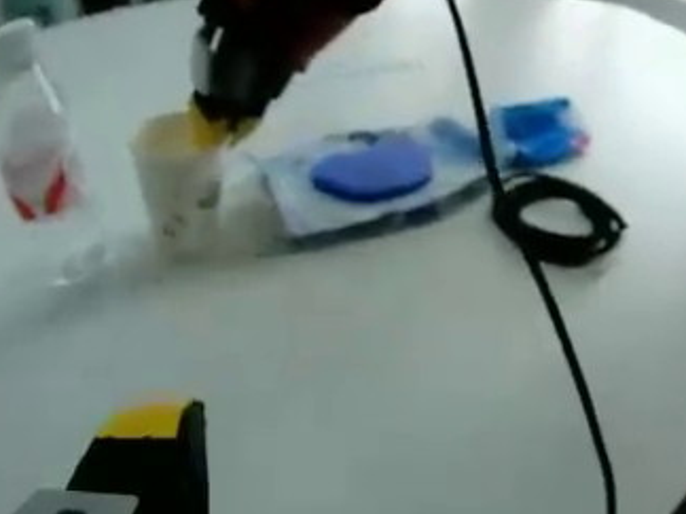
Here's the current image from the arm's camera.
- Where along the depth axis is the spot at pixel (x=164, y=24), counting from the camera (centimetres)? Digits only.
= 72.7
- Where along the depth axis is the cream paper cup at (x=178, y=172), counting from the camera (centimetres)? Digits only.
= 26.3
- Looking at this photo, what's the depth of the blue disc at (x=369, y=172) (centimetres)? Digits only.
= 36.6
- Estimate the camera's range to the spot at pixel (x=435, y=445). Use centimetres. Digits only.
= 21.5
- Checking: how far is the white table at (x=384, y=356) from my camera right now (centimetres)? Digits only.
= 25.6
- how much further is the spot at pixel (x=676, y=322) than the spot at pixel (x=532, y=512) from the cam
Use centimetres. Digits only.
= 8.1
